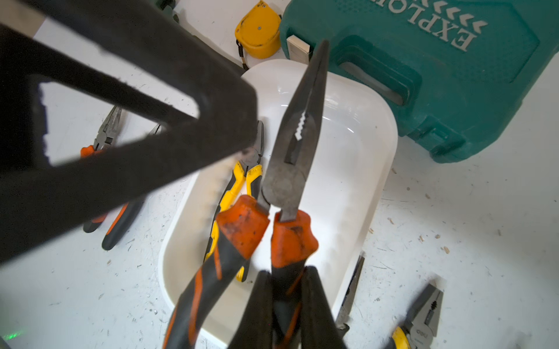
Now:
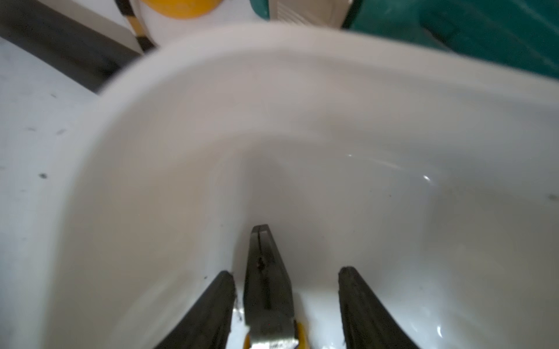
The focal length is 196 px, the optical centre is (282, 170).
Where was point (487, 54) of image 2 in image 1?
[377, 76]
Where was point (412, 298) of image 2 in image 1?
[339, 184]
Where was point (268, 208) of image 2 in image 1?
[279, 131]
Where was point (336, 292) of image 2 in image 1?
[302, 173]
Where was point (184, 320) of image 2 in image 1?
on the gripper
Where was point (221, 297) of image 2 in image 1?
on the gripper
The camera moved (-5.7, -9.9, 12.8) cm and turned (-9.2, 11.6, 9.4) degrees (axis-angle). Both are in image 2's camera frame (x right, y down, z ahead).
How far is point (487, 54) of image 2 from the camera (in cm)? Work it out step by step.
In image 1: (377, 76)
Lens distortion: small, but non-square pixels can throw off triangulation
Depth ≈ 9.4 cm
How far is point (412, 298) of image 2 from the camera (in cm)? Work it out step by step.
In image 1: (339, 184)
Lens distortion: small, but non-square pixels can throw off triangulation
Depth ≈ 11.3 cm
